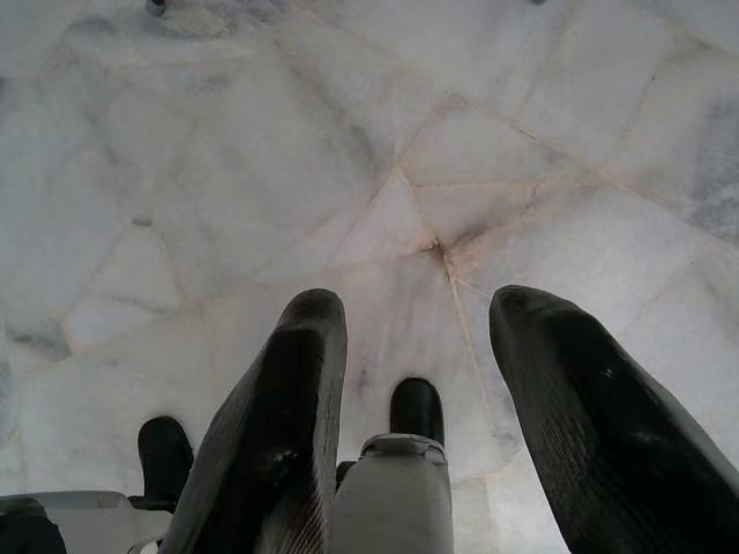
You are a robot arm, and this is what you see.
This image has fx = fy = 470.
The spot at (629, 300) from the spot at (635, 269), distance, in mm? 45 mm
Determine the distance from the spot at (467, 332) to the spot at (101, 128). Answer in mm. 685 mm
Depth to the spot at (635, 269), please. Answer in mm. 651 mm
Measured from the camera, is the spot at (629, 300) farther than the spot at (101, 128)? No
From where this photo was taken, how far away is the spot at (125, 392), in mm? 702 mm
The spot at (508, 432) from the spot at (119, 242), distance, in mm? 650 mm
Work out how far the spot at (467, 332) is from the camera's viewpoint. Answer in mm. 658 mm
